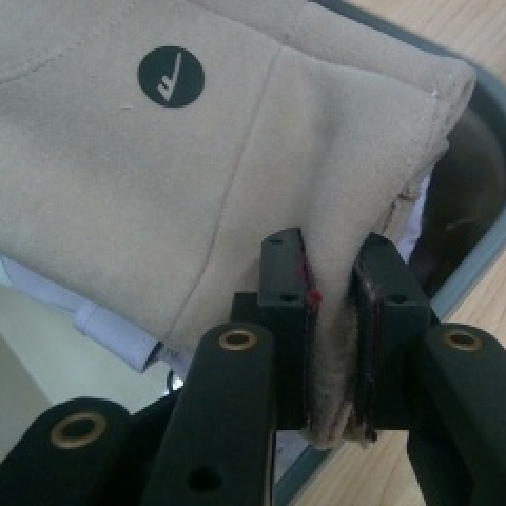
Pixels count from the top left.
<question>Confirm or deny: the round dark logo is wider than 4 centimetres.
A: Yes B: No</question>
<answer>B</answer>
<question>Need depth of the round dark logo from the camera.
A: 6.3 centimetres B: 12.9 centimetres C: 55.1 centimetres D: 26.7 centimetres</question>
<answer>B</answer>
